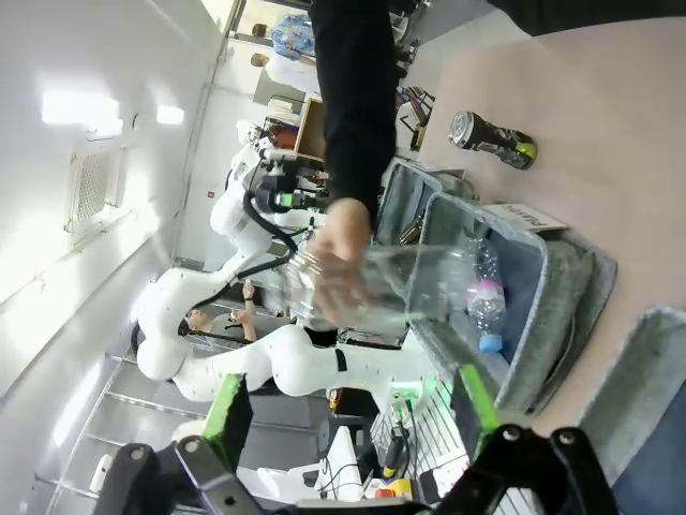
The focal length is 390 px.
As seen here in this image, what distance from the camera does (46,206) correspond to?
6.488 ft

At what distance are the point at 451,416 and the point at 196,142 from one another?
210.64 inches

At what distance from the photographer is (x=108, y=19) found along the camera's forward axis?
1.966 meters

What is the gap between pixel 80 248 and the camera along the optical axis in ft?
8.468

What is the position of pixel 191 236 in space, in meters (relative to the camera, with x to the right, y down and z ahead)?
(-2.278, -0.432, 5.533)

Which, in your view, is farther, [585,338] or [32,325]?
[32,325]

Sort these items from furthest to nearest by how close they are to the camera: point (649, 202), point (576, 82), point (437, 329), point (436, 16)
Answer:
point (436, 16) → point (437, 329) → point (576, 82) → point (649, 202)

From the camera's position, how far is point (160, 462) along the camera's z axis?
0.331 feet

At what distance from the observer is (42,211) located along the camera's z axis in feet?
6.393

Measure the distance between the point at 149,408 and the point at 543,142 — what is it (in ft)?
13.020

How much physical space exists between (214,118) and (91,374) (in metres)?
3.825

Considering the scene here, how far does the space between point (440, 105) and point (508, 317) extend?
1.983 ft

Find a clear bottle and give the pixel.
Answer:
[419,284]

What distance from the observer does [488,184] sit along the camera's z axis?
63.2 centimetres

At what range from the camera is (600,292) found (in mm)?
351

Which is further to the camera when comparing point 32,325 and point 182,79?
point 182,79

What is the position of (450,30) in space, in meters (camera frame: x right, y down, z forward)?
(0.866, -1.866, 2.597)

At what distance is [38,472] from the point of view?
2037 mm
